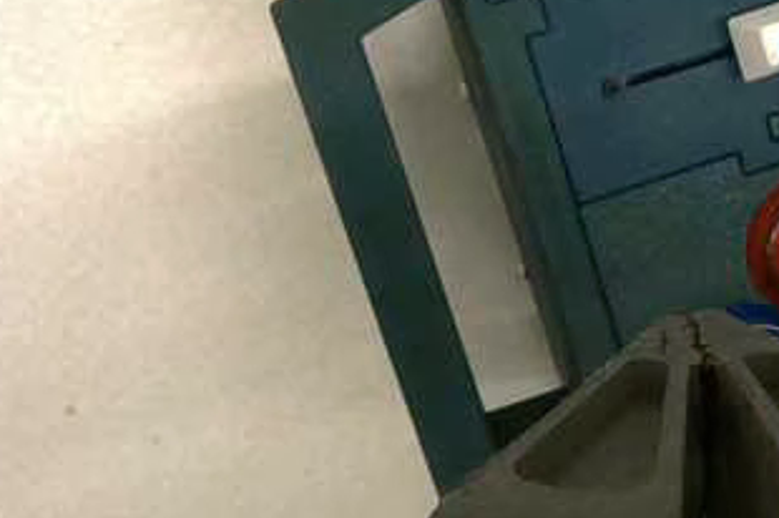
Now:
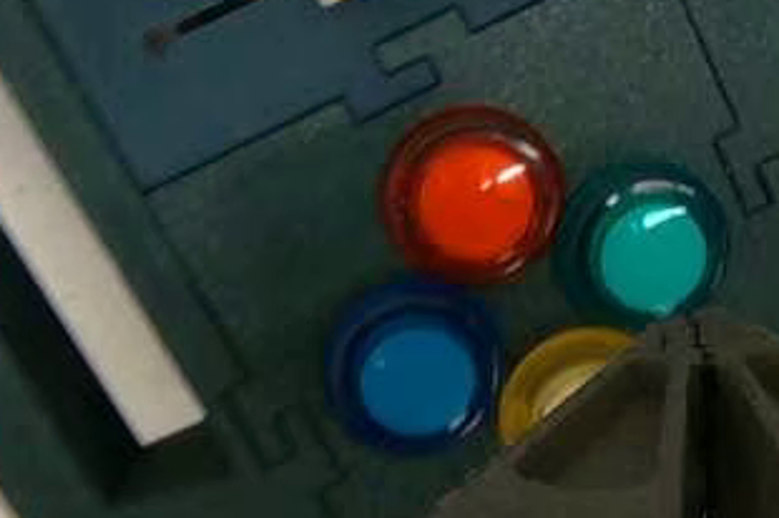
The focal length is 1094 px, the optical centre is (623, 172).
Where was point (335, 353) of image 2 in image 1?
hidden
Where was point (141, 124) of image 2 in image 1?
[589, 151]
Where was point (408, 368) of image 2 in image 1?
hidden
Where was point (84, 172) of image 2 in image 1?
[539, 181]
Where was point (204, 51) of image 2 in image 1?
[646, 101]
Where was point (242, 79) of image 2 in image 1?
[668, 127]
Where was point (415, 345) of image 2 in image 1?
hidden
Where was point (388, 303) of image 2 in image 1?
[744, 320]
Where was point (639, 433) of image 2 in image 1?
on the gripper
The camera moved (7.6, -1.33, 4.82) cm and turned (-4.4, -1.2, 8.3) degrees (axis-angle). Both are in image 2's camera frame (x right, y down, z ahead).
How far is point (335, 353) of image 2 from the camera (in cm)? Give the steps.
Match in image 1: hidden, so can't triangulate
Depth by eye ≈ 19.0 cm
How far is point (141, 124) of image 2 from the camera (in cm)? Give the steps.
Match in image 1: (589, 151)
Lens distortion: small
With the camera's turn undone = (589, 151) rotated by (4.4, 1.2, -8.3) degrees = (603, 70)
Shift in x = 603 - 141 = 462 px
Pixels from centre = 603 - 623 = -20 px
Depth = (focal length × move right - pixels from centre × move ahead) / shift = (1094 × 7.6 - (-20) × 4.82) / 462 = (8314.4 - (-96.4)) / 462 = 8410.8 / 462 = 18.2 cm
